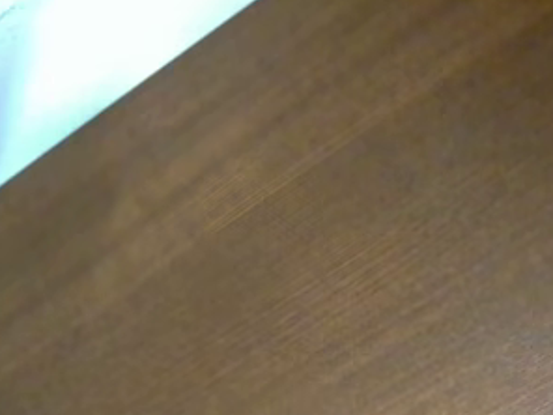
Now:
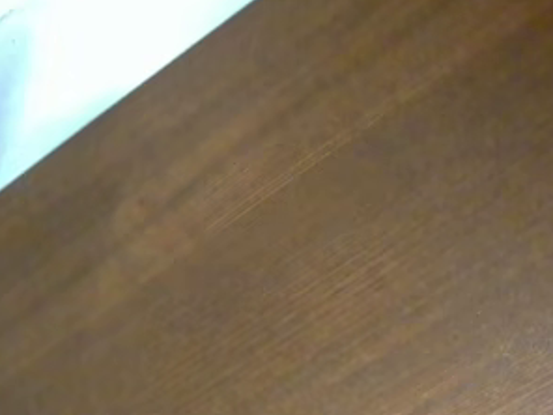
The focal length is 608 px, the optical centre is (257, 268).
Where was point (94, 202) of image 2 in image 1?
[92, 200]
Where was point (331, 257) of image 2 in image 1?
[329, 258]
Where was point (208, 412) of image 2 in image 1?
[204, 411]
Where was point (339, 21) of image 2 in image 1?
[339, 23]
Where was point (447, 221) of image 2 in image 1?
[445, 224]
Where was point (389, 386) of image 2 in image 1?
[385, 387]
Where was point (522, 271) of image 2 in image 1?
[519, 275]
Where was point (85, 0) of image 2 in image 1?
out of view
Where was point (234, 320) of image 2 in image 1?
[231, 320]
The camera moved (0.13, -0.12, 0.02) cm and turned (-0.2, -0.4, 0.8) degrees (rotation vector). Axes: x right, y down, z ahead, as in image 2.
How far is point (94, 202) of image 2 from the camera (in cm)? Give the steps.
In image 1: (92, 200)
Lens distortion: small
Corrected for the turn = (92, 200) rotated by (0.2, 0.4, -0.8) degrees = (96, 200)
Disparity in x = 96 - 94 = 2 px, too small to triangulate
Depth by eye ~ 49.3 cm
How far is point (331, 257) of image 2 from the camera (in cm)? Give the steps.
In image 1: (329, 258)
Lens distortion: small
Corrected for the turn = (329, 258) rotated by (0.2, 0.4, -0.8) degrees = (333, 255)
Disparity in x = 333 - 331 = 2 px, too small to triangulate
Depth by eye ~ 43.2 cm
